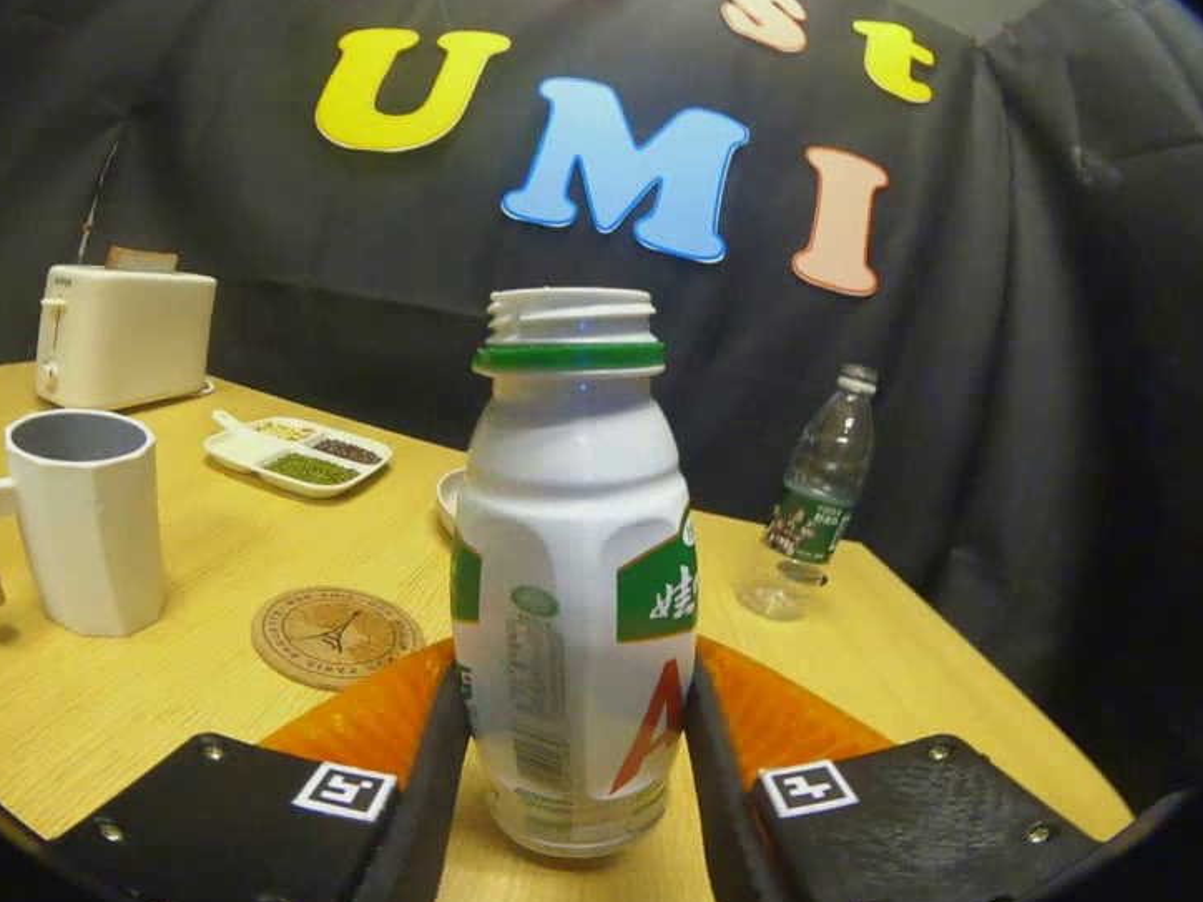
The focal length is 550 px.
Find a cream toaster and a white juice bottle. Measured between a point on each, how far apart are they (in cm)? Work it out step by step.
Cream toaster: at (123, 318), depth ≈ 43.6 cm
White juice bottle: at (574, 550), depth ≈ 9.2 cm
Difference in the image plane ≈ 54.2 cm
Depth difference = 43.6 - 9.2 = 34.4 cm
Total distance = √(difference in the image plane² + depth difference²) = √(54.2² + 34.4²) = 64.2 cm
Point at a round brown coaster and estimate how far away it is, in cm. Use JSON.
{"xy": [338, 633], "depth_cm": 25.3}
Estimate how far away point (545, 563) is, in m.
0.093
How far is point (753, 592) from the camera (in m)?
0.403
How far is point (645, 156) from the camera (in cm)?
72.8
